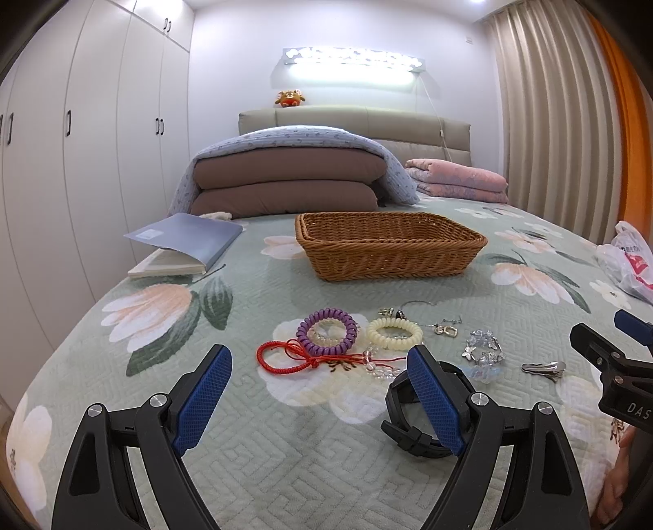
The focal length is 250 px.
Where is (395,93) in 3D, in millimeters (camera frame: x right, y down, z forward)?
(622, -1563, 1640)

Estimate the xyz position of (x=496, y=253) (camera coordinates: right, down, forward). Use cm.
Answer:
(37.7, -5.4, 44.6)

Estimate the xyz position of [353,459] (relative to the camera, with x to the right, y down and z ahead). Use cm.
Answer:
(2.0, 11.5, 13.0)

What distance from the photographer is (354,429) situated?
5.97 inches

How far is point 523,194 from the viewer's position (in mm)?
1577

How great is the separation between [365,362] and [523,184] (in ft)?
7.729

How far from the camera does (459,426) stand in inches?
2.35

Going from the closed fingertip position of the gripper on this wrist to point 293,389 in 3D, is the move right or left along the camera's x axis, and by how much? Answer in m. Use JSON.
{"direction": "left", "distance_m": 0.022}

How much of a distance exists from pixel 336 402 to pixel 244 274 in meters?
0.259

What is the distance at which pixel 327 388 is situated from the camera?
0.186 meters

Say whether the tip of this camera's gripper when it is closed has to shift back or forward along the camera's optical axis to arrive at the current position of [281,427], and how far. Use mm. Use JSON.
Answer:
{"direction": "forward", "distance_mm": 23}

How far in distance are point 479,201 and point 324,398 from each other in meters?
1.573

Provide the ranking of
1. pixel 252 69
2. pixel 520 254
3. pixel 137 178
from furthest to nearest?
pixel 252 69 > pixel 137 178 > pixel 520 254

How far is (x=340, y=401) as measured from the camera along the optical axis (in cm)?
17.4

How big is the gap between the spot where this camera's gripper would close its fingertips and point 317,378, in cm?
8.0

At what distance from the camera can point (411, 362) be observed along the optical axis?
0.108 meters

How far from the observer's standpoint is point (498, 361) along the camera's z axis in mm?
189

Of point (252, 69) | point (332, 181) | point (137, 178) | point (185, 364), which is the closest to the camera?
point (185, 364)

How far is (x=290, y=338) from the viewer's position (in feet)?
0.795

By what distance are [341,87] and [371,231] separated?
6.139 feet

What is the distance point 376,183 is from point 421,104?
1551mm

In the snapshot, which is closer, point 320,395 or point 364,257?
point 320,395

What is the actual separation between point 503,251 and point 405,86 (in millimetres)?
1981

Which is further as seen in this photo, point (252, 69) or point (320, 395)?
point (252, 69)

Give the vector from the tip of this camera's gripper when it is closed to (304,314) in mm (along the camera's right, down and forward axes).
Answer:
(-19, 6, 149)

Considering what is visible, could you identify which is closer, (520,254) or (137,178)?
(520,254)

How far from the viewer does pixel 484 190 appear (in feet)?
4.158
